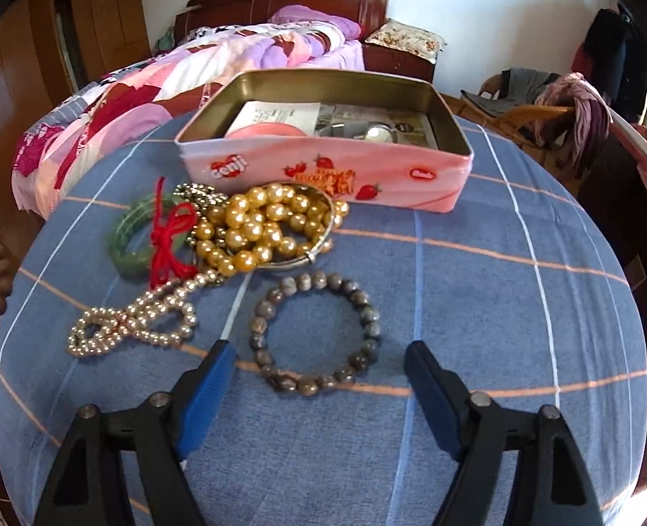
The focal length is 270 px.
camera-nearest of the point at (161, 415) and the point at (385, 53): point at (161, 415)
camera-nearest of the point at (522, 322) and the point at (105, 371): point at (105, 371)
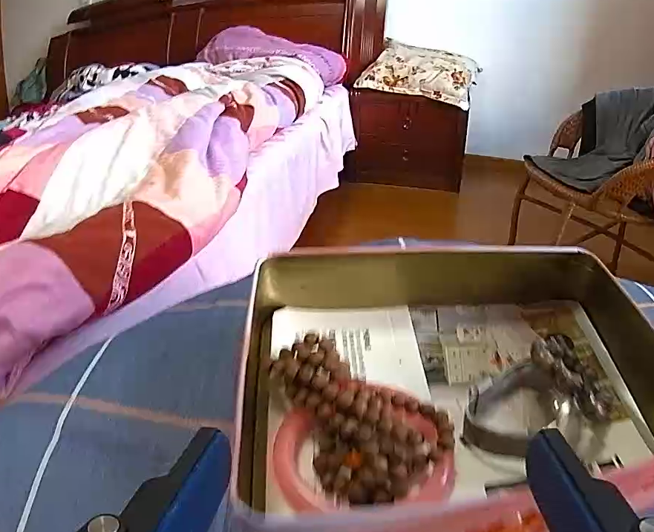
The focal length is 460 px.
camera-nearest of the point at (193, 258) and the point at (459, 250): point at (459, 250)
camera-nearest of the point at (164, 353) and the point at (90, 180): point at (164, 353)
